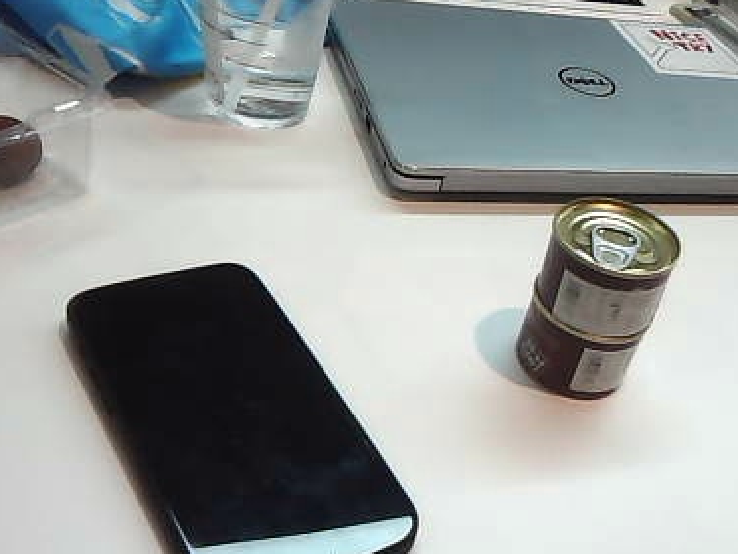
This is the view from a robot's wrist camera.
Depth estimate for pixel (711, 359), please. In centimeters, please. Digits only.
43.0
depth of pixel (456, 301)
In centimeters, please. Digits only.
43.6
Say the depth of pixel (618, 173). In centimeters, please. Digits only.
51.8
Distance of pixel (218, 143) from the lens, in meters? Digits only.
0.514
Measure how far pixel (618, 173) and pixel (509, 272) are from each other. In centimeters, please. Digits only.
10.9
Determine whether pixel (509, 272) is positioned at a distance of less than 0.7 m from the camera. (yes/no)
yes
